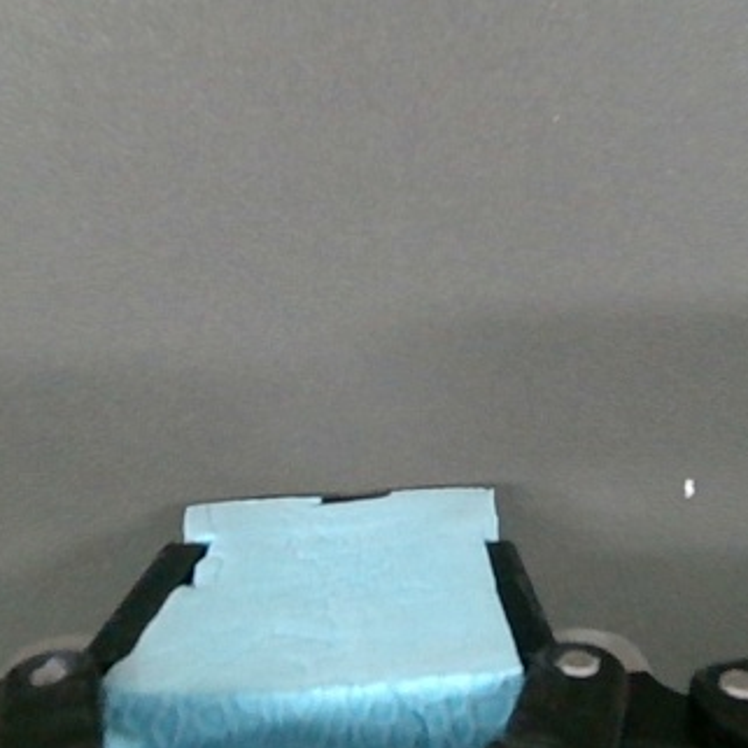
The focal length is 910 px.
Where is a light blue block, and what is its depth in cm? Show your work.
Position in the image: (327, 683)
Edges: (120, 661), (518, 661)
Span in pixels = 518 - 120 = 398 px
True span ~ 5.2 cm
Distance from the camera = focal length * true span / span in pixels = 910 * 5.2 / 398 = 11.9 cm
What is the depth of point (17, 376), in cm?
17.1
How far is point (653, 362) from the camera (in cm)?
17.4
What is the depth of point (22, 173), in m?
0.167
